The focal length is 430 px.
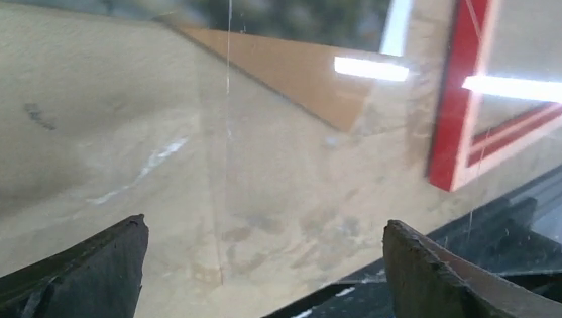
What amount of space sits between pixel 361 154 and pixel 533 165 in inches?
13.37

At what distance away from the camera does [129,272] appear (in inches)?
5.14

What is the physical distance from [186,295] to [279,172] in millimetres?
78

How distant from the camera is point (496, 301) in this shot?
0.079 m

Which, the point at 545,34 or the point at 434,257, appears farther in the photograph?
the point at 545,34

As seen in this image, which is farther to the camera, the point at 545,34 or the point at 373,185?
the point at 545,34

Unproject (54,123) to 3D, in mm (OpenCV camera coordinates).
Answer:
(-78, -12, 149)

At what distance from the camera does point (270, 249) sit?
24.8 cm

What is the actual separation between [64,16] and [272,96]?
9.7cm

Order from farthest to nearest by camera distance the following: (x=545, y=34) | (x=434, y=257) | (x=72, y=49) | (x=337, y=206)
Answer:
(x=545, y=34), (x=337, y=206), (x=72, y=49), (x=434, y=257)

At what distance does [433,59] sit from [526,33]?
0.142 meters

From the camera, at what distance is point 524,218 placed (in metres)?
0.543

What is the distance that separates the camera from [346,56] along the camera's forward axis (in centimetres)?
22.8

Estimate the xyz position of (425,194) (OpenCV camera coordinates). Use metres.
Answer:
(0.117, 0.029, 0.349)

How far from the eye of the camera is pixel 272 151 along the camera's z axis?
222 mm

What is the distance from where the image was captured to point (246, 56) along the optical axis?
186 mm

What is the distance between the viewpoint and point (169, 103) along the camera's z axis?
0.572ft

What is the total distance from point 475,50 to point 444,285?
0.802 ft

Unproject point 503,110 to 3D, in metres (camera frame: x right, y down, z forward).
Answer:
(0.206, -0.045, 0.395)

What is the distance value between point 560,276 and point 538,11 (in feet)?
0.811

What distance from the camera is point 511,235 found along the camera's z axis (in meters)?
0.483

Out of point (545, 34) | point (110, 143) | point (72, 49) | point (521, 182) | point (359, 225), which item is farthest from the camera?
point (521, 182)

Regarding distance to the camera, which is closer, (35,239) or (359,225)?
(35,239)
